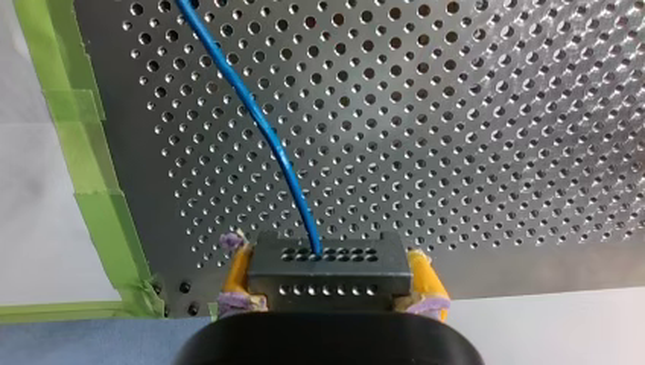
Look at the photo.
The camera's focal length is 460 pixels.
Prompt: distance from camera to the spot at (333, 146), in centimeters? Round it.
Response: 38 centimeters

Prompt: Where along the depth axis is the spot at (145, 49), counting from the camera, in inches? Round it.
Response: 13 inches

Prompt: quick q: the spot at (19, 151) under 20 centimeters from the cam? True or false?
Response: false

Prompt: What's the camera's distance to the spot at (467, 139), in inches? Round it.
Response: 15 inches

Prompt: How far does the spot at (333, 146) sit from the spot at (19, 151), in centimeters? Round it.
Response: 26 centimeters

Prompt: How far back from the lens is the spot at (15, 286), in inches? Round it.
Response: 18 inches

